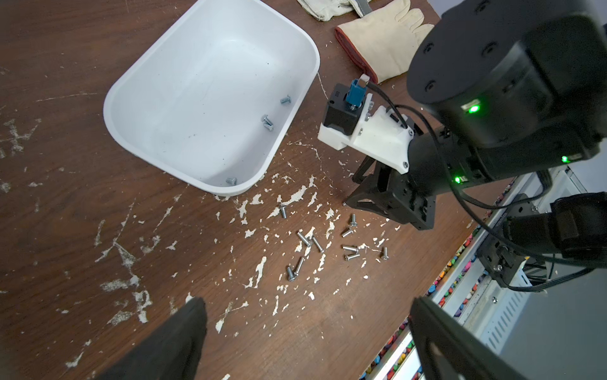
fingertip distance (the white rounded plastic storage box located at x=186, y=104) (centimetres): 29
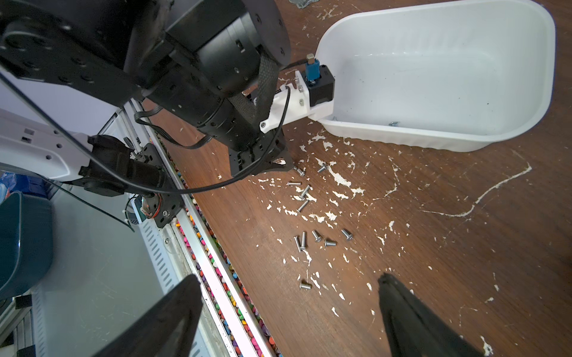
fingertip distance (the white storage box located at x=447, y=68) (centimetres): 35
